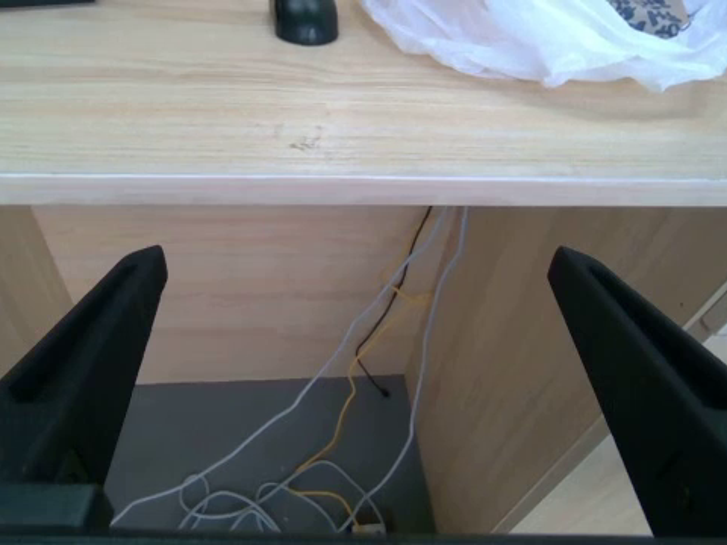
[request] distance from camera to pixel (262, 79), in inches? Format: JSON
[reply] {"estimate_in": 13.2}
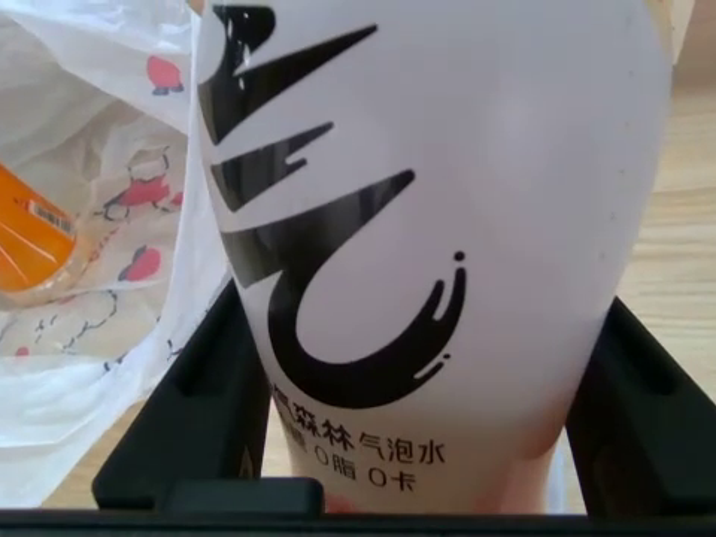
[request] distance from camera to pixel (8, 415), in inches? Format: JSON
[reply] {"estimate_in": 10.7}
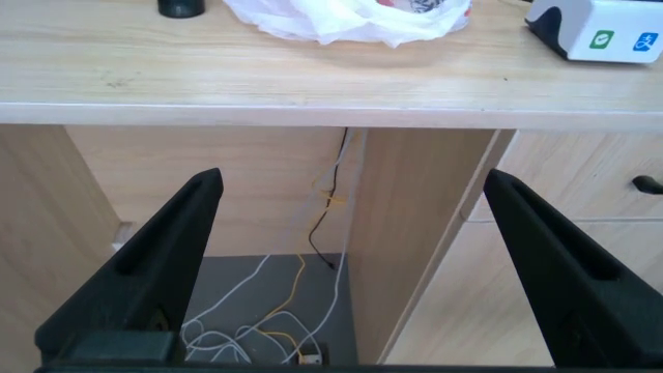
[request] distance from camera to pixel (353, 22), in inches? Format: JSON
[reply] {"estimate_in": 11.9}
